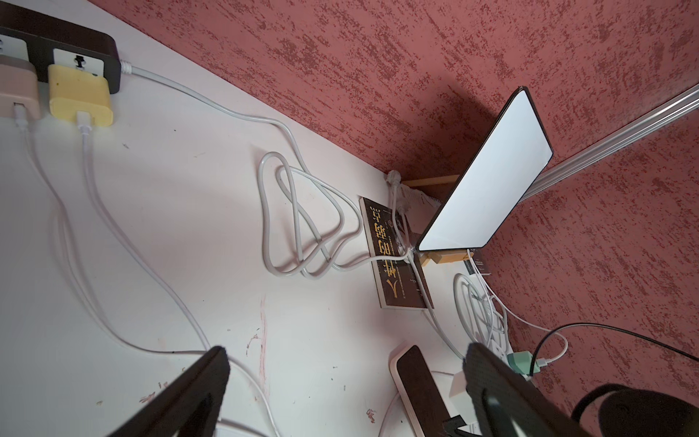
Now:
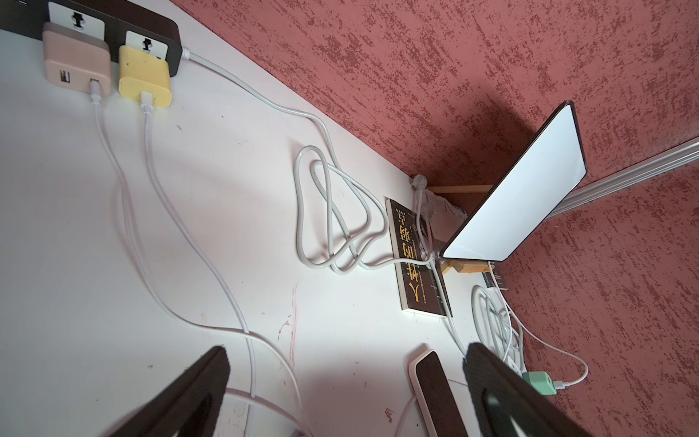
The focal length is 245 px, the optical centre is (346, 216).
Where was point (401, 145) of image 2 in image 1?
[371, 142]
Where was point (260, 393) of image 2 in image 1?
[227, 414]
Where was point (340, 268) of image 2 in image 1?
[311, 273]
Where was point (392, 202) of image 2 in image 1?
[366, 200]
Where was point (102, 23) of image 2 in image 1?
[23, 43]
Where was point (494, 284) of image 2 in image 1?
[475, 271]
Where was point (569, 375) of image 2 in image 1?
[553, 351]
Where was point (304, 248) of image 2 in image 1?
[272, 257]
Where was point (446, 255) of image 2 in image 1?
[422, 247]
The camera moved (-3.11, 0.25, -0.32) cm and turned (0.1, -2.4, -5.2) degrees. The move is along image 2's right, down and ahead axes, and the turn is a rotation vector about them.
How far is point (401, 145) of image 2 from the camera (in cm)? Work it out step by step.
Match in image 1: (371, 142)
Lens distortion: small
With the camera's turn undone = (371, 142) rotated by (-0.1, 2.4, 5.2) degrees = (388, 145)
Shift in x = 388 - 401 = -13 px
Pixels from centre = 388 - 346 = 42 px
Depth = (focal length · move right - pixels from centre · move ahead) / shift = (245 · (-3.11) - 42 · (-0.32)) / (-13) = (-761.95 - (-13.44)) / (-13) = -748.51 / (-13) = 57.6 cm
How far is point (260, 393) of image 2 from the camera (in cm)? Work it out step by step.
Match in image 1: (227, 414)
Lens distortion: small, but non-square pixels can throw off triangulation
Depth by eye ≈ 22.4 cm
